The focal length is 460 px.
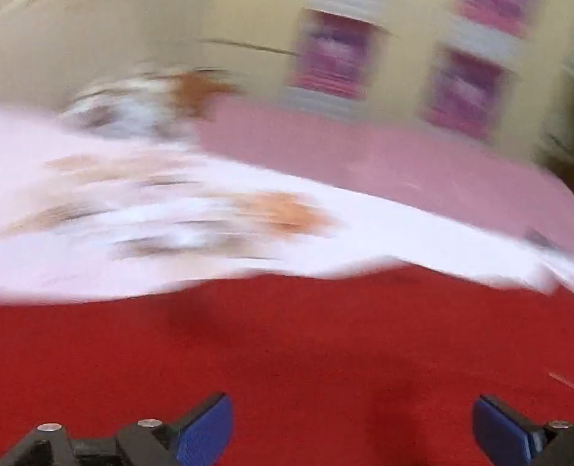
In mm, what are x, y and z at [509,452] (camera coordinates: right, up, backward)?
(57, -56, -98)

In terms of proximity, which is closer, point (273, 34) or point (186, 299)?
point (186, 299)

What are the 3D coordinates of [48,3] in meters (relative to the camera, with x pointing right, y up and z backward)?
(-0.732, 0.703, -1.107)

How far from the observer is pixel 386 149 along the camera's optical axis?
1536 mm

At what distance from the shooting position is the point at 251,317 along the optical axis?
0.243 meters

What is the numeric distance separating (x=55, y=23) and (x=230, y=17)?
4.475 feet

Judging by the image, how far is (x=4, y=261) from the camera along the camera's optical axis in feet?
0.801

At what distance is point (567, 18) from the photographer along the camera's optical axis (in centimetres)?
198.9

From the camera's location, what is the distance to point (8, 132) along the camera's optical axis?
419mm

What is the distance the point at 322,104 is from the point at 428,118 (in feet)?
1.961

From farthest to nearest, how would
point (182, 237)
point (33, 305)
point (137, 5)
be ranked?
point (137, 5)
point (182, 237)
point (33, 305)

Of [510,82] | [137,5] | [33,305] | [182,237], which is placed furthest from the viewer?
[510,82]

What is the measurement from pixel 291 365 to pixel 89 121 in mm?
1147

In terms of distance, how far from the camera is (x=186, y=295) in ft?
0.808

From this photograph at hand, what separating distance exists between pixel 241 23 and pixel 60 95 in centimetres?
135.1

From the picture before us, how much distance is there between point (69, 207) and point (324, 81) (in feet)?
7.574

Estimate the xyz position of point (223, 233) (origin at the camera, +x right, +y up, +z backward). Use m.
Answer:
(-0.045, 0.001, -0.322)

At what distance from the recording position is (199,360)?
0.690 ft

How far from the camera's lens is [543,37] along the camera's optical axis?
2.076m

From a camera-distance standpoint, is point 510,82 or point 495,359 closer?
point 495,359

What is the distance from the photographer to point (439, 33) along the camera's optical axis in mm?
2208

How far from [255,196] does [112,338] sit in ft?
0.652

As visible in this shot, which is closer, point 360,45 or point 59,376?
point 59,376
